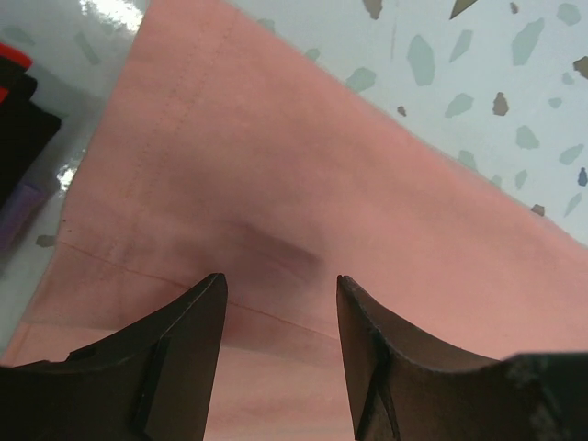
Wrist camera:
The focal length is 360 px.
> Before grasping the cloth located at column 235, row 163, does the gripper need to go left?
yes
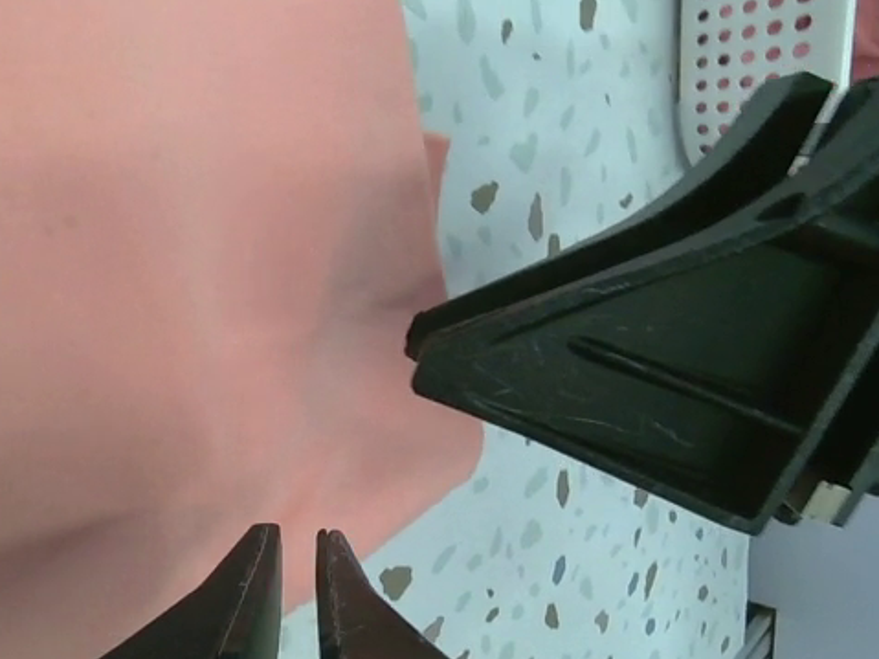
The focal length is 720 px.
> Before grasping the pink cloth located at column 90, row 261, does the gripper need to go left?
yes
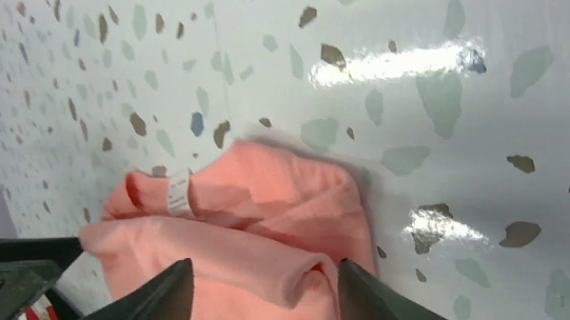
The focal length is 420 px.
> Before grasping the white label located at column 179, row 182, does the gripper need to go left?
yes
